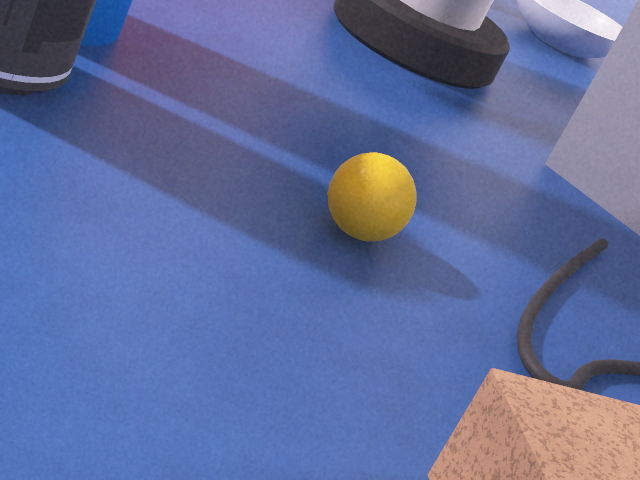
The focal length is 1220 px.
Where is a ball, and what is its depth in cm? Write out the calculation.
Pixel: (372, 197)
Opposite edges: (328, 196), (415, 196)
Span in pixels = 415 - 328 = 87 px
True span ≈ 4.1 cm
Depth = focal length * true span / span in pixels = 1220 * 4.1 / 87 = 57.5 cm
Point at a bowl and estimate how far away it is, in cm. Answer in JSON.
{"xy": [567, 31], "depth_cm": 108.1}
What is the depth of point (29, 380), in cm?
39.8
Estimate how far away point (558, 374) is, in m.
0.561
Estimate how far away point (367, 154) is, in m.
0.582
